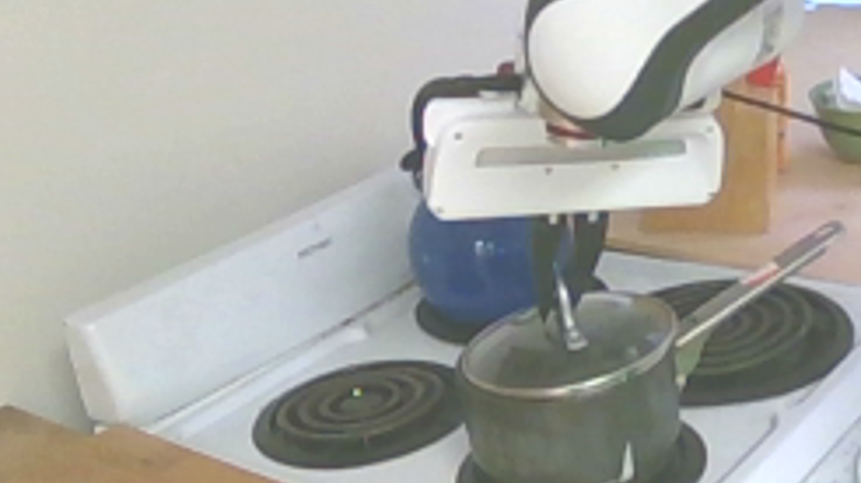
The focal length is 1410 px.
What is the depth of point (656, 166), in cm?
92.9
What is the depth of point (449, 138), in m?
0.88
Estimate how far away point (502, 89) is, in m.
0.89
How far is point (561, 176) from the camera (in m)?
0.92
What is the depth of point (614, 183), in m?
0.93
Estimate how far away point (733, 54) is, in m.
0.76
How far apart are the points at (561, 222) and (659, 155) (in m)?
0.08
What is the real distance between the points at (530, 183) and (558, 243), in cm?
5.8
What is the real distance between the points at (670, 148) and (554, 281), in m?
0.12
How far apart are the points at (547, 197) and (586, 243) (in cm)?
5.3
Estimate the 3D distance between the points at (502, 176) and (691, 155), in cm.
12.7
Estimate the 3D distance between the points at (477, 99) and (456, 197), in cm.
6.6
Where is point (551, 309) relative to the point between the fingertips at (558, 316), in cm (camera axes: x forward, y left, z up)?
-1.9, 0.5, 0.5
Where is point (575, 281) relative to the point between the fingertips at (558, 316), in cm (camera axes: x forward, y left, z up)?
-2.9, -1.2, 2.5
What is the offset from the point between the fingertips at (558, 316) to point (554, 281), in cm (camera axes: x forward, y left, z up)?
-3.3, 0.2, 2.5
